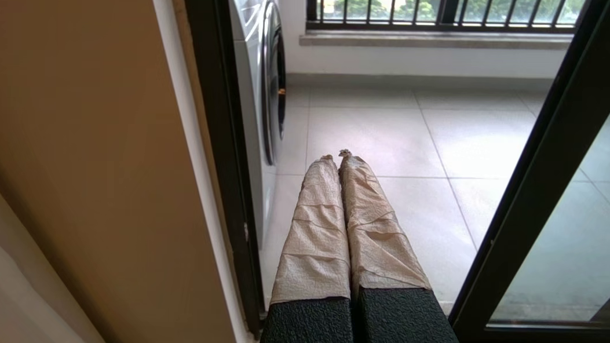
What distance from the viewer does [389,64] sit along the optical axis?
2.407 m

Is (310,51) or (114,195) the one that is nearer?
(114,195)

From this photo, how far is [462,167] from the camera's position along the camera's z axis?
173.9 centimetres

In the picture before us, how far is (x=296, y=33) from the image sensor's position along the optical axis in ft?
7.710

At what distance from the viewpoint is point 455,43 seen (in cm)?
229.6

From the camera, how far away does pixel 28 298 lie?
2.186ft

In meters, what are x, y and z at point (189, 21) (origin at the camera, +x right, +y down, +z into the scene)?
(-0.154, -0.199, 0.509)

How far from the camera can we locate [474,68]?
239.7 centimetres

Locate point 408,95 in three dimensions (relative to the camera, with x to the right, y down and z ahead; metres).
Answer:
(0.601, -0.440, 2.210)

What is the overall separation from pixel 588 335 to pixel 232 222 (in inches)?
41.26

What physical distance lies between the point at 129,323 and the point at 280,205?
2.433 ft

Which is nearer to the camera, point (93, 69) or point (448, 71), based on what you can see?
point (93, 69)

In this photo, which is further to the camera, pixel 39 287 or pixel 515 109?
pixel 515 109

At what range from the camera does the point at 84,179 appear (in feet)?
1.942

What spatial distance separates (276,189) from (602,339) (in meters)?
1.164

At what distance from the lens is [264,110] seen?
109.1 centimetres

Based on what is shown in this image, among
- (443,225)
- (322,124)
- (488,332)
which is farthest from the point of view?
(322,124)

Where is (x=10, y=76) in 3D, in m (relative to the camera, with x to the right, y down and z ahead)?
(-0.380, -0.122, 0.487)

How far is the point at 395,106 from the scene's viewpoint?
212.2 cm

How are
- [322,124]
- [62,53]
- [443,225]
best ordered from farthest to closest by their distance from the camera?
[322,124] > [443,225] > [62,53]

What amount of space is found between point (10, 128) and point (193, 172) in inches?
10.53

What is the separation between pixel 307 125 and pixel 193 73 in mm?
1429

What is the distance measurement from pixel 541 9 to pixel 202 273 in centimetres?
281.1
